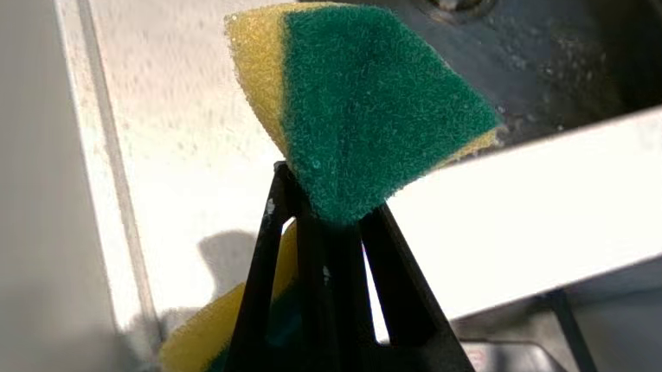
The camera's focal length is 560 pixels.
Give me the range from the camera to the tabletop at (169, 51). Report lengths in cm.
Roughly 40.5 cm from the viewpoint.
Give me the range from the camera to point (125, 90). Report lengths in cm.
Roughly 39.2 cm from the viewpoint.
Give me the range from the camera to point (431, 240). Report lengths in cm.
Roughly 37.7 cm from the viewpoint.
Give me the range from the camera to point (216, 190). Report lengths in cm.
Roughly 37.0 cm from the viewpoint.
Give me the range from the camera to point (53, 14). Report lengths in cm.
Roughly 35.0 cm from the viewpoint.
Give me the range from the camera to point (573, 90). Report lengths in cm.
Roughly 65.4 cm from the viewpoint.
